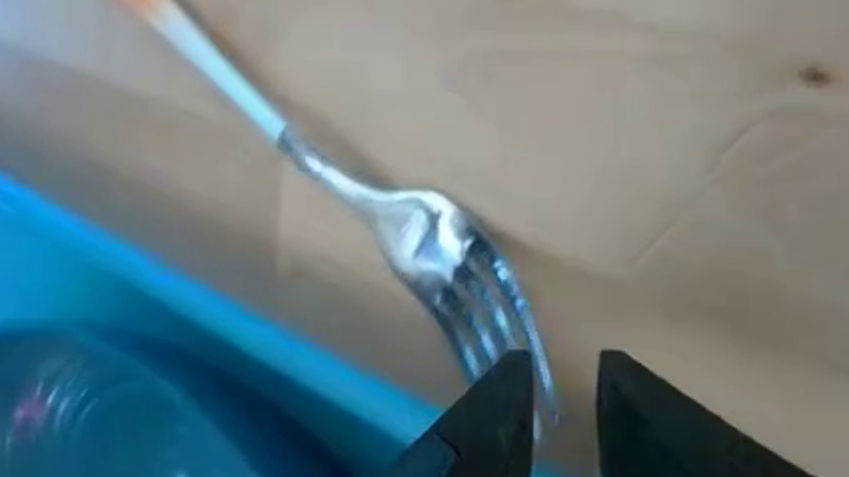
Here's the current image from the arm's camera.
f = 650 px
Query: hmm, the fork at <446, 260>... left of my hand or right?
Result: left
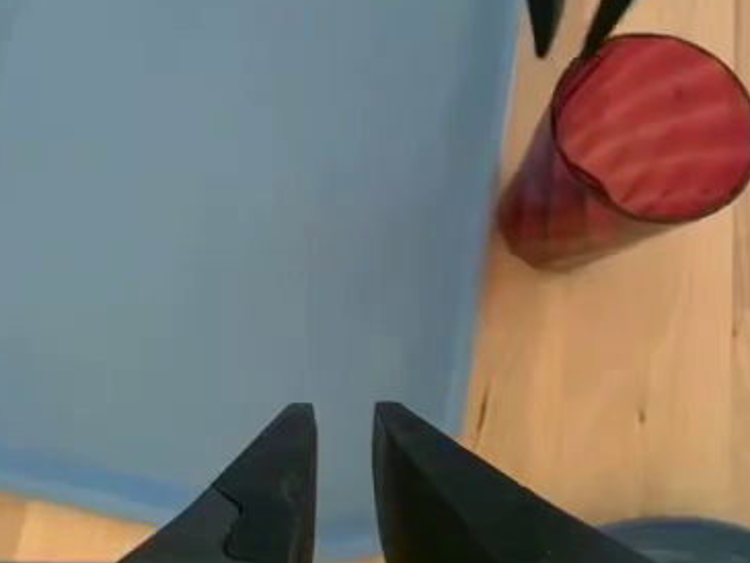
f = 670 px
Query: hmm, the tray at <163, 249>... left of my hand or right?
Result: left
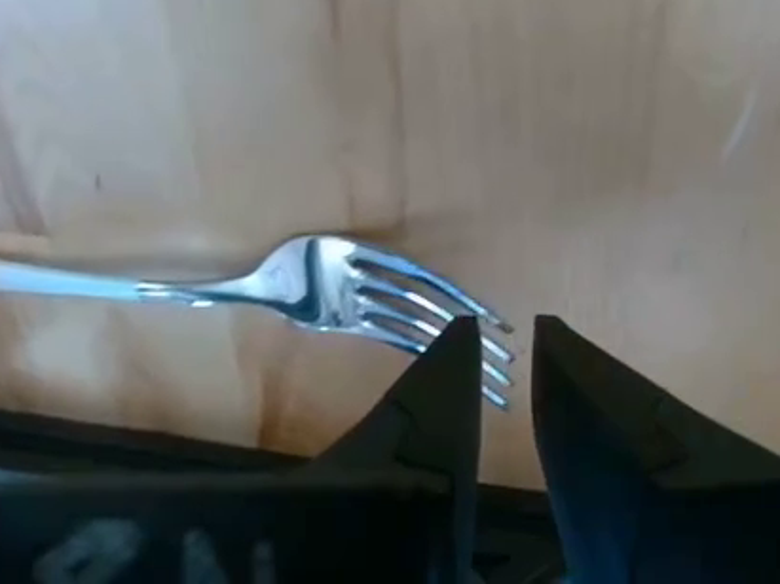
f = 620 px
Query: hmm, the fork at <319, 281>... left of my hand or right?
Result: left
